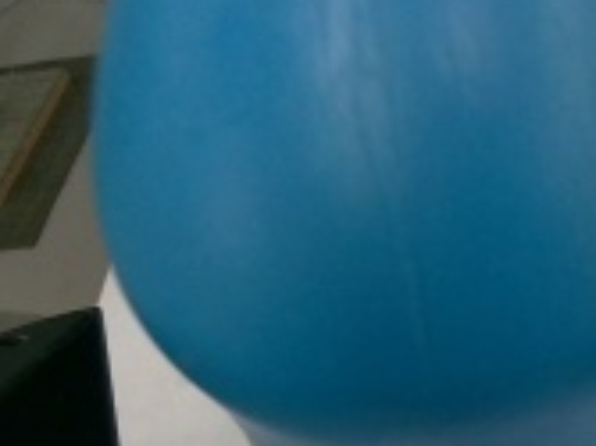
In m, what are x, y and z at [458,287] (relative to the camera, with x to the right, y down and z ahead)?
(0.009, 0.004, 0.042)

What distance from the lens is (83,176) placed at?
1.533 metres

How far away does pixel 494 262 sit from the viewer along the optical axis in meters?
0.042

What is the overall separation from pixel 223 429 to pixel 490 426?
19.9 centimetres

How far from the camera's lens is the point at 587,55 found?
42mm

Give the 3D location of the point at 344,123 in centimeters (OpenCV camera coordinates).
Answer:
(0.3, -0.5, 4.3)

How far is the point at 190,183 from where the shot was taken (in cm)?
4.8

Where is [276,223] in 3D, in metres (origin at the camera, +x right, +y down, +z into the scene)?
(-0.001, 0.000, 0.045)

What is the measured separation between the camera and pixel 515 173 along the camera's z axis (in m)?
0.042

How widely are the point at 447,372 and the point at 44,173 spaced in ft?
5.263

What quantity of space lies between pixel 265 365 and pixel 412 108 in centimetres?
1.8

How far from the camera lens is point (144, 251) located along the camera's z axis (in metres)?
0.052

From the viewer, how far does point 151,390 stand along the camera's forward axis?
255mm

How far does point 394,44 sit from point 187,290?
2.0 cm

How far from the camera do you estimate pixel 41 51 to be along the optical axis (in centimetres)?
192.8

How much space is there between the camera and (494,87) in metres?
0.042
